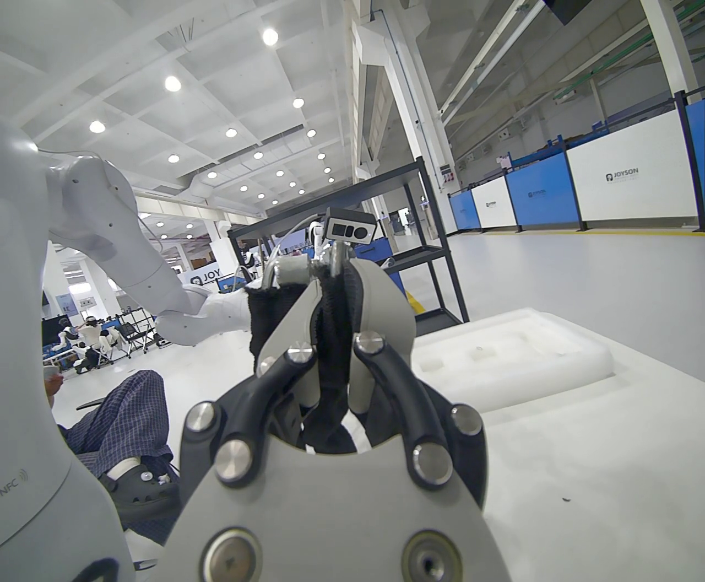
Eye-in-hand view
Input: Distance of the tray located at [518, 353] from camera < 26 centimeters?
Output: no
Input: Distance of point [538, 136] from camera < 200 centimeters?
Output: no
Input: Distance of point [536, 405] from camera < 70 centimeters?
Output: yes
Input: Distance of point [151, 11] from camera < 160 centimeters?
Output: no
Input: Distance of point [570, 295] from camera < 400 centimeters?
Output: yes
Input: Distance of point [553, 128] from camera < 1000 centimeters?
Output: yes
